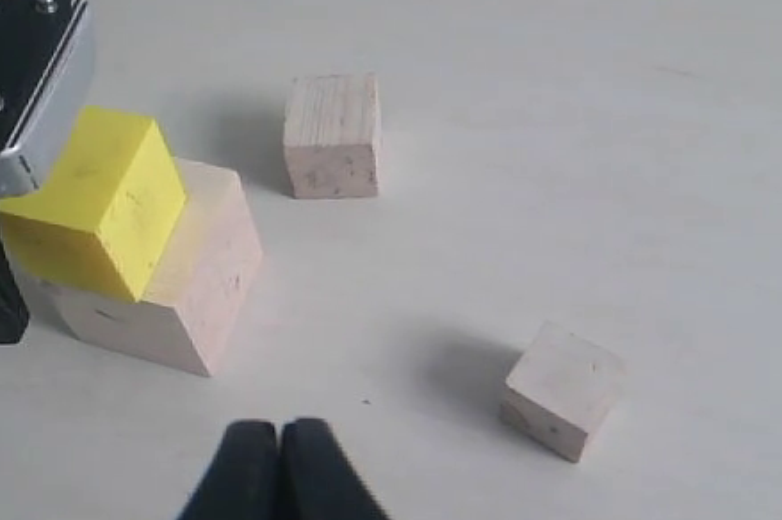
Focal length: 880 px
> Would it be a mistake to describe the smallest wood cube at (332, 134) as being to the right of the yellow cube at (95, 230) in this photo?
No.
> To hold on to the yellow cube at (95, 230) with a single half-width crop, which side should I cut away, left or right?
Right.
